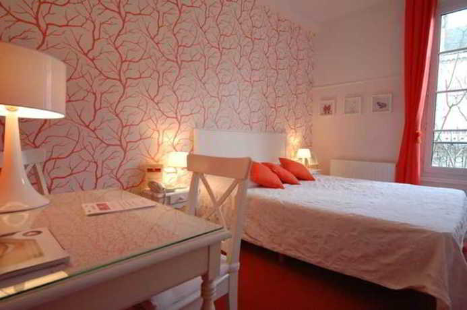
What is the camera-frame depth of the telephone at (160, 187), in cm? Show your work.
Edge pixels: (148, 181), (173, 191)
Actual span across the line of sight ≈ 22.9 cm
Span in pixels = √((173 − 148)² + (191 − 181)²) = 27 px
Focal length ≈ 230 px
Distance = focal length × actual span / span in pixels = 230 × 22.9 / 27 = 195.1 cm
